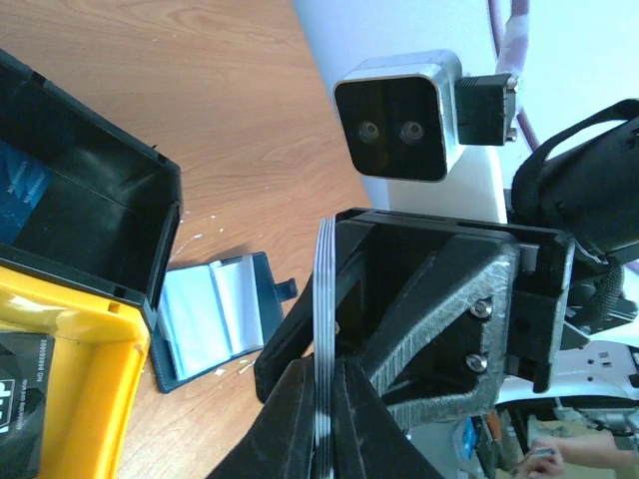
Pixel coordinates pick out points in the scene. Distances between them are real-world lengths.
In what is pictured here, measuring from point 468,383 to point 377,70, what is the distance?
4.55 inches

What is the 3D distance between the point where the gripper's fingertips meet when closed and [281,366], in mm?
25

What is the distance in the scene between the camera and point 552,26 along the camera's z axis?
0.63 metres

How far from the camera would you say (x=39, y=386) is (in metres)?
0.25

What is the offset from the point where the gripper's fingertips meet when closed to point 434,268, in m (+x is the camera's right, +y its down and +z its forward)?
(0.037, -0.026, 0.033)

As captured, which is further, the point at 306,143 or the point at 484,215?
the point at 306,143

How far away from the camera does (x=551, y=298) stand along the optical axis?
13.8 cm

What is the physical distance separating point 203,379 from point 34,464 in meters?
0.15

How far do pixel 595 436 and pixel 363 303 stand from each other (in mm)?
1007

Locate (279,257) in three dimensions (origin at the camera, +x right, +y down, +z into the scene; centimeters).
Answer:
(-4.9, 2.3, 51.4)

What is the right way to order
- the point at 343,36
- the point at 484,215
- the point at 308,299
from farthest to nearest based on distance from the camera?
the point at 343,36 > the point at 484,215 > the point at 308,299

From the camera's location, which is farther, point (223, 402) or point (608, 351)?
point (608, 351)

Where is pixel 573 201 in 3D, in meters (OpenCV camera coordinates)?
(0.120, -0.018, 0.180)

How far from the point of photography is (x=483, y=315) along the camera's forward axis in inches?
5.17

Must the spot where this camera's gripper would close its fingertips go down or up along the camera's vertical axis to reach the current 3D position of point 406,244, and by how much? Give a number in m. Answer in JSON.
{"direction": "up", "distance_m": 0.033}

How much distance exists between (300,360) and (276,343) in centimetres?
3.0

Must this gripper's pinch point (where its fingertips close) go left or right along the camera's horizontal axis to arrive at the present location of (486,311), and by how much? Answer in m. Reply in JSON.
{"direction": "right", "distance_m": 0.056}

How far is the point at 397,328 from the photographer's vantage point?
0.11m

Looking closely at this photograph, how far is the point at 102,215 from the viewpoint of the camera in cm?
33.0

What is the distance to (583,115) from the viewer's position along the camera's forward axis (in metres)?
0.65

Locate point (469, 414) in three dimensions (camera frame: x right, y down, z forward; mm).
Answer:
(56, 64, 142)

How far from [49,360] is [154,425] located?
0.10m

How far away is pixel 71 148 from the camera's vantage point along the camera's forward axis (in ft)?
0.93

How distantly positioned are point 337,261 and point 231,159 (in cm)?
37.5

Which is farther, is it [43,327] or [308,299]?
[43,327]

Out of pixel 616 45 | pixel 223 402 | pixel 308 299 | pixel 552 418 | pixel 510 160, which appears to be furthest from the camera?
pixel 552 418

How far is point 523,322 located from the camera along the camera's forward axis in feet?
0.48
